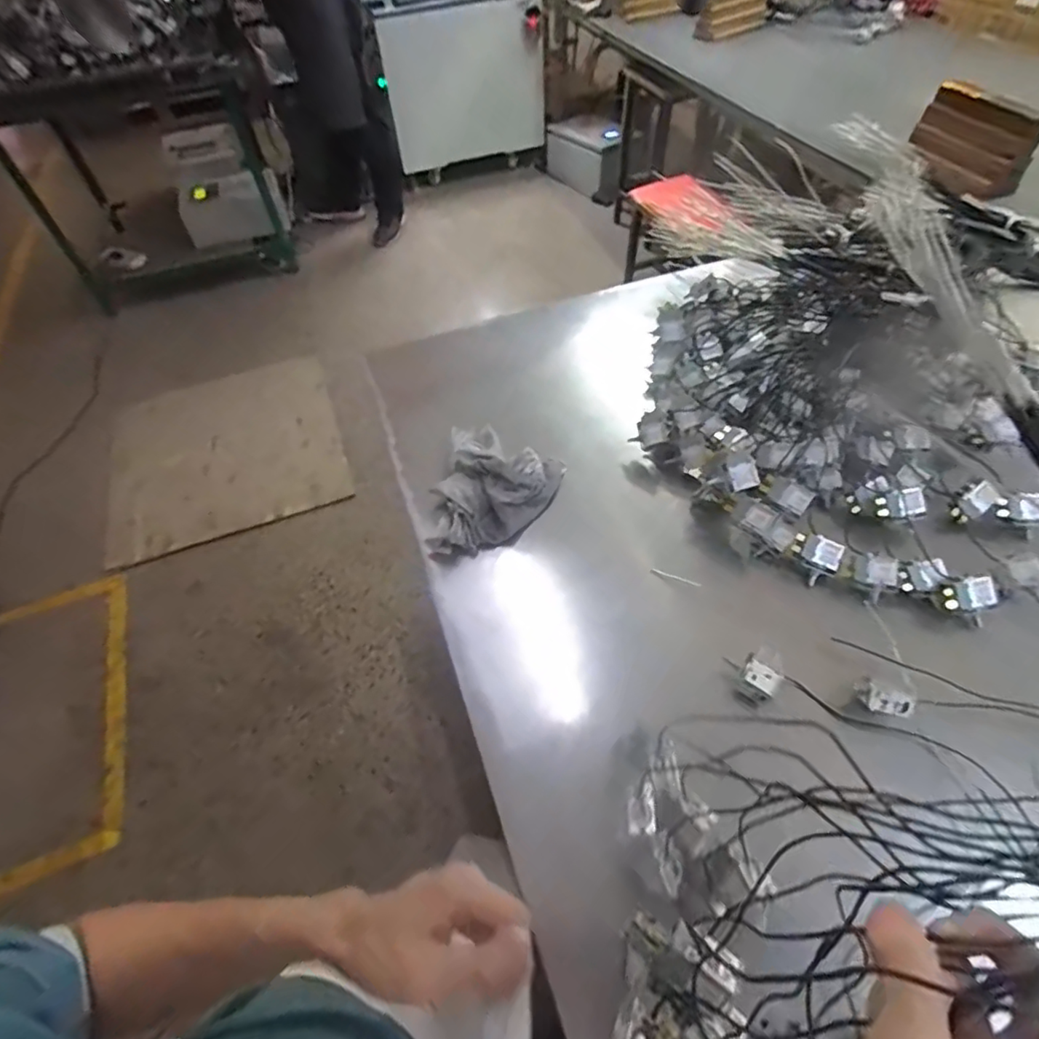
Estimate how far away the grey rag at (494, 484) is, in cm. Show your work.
Edges: (433, 489), (559, 488)
Actual size ≈ 16.5 cm
Size in the image = sqrt((559 - 433)^2 + (489 - 488)^2) = 126 px
Focal length ≈ 570 px
Distance from the camera = focal length * actual size / size in the image = 570 * 16.5 / 126 = 74.6 cm
